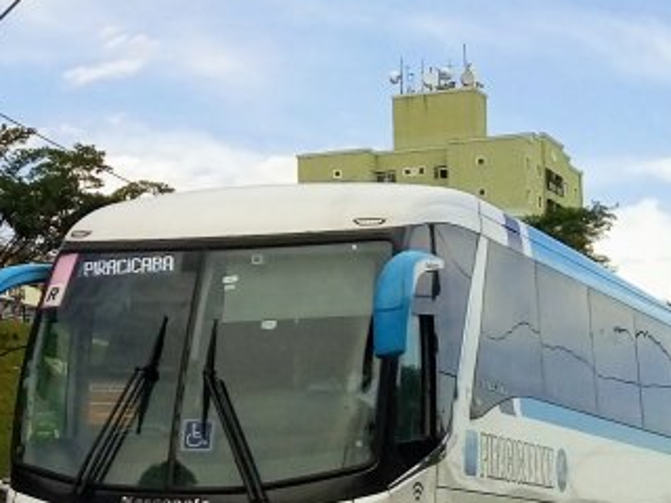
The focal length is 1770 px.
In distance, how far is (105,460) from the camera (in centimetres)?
1101

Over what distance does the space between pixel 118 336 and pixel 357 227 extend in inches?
66.6

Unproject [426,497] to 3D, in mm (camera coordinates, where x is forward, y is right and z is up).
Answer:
(11118, 575, -1551)

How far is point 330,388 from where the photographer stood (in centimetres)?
1082

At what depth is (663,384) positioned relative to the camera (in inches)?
678

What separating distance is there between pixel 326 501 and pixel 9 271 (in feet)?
9.78

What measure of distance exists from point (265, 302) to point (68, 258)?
5.23 ft

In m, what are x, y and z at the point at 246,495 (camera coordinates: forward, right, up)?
(10.61, -0.54, -1.47)

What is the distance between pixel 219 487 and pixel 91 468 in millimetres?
893

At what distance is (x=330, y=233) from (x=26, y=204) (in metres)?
25.7

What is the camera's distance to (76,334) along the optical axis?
11542 mm

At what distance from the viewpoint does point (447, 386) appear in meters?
11.5

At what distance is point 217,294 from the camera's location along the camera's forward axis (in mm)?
11363

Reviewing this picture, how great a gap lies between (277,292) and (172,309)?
69cm

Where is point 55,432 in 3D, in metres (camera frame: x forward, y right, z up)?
(11.26, -1.78, -1.16)

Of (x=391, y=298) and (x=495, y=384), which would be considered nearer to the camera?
(x=391, y=298)

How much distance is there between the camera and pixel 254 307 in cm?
1120

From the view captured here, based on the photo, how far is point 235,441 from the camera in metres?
10.8

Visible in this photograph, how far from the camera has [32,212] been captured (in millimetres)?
36447
